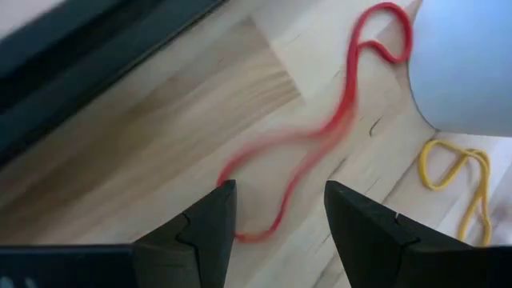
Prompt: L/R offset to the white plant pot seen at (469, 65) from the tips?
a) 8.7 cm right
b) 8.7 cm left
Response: a) 8.7 cm right

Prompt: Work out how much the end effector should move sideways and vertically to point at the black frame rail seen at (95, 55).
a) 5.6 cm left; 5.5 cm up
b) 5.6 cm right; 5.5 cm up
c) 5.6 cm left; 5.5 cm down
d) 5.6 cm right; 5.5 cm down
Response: a) 5.6 cm left; 5.5 cm up

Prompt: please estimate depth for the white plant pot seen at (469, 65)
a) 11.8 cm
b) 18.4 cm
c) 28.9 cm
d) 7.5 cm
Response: a) 11.8 cm

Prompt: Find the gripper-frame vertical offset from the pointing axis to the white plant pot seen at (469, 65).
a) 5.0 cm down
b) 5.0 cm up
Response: b) 5.0 cm up

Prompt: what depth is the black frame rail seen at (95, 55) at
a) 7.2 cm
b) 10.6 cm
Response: a) 7.2 cm

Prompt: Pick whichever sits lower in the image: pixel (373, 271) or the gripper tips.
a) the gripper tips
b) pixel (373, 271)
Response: b) pixel (373, 271)

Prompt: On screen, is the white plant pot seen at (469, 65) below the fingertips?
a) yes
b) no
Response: b) no

